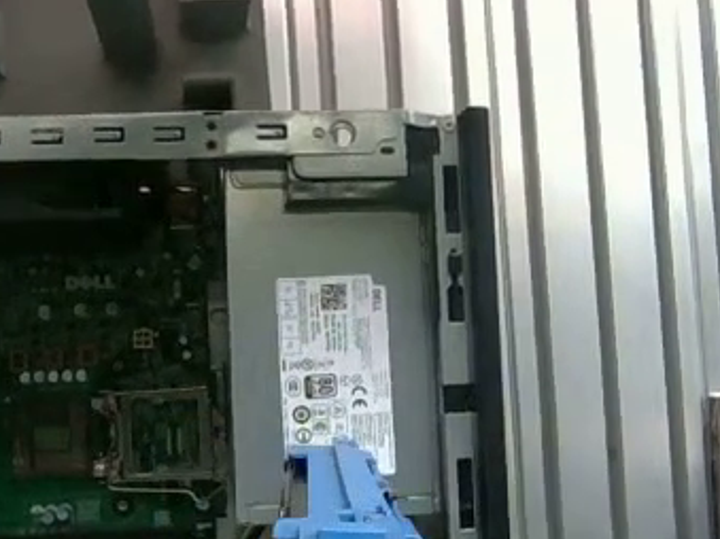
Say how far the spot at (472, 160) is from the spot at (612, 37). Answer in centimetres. Just about 25.9cm.
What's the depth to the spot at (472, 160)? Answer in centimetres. The spot at (472, 160) sits about 32.9cm away.
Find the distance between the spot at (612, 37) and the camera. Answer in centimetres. It's about 54.0cm away.
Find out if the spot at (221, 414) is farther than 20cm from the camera yes
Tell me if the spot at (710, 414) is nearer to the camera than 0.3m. no
